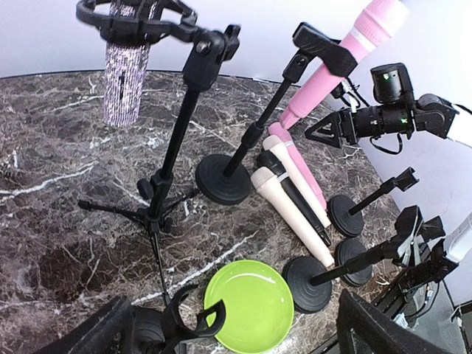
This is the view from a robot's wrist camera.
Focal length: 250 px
The gripper's remaining advance to be level with the pink microphone at 379,21 is 188 mm.
From the lens, the stand at 223,180 is about 456 mm away.
Looking through the wrist camera, the vertical separation between the gripper's forward line and the pink microphone at 379,21 is 157 mm up.
Compared with the fingertips, the black microphone at 268,160 sits off to the side by 73 mm right.
The estimated depth of the black microphone at 268,160 from the camera is 511 mm.
Laterally, the pink microphone at 379,21 lies away from the gripper tips by 155 mm right.
To bring the tool in line with the stand at 223,180, nudge it left.
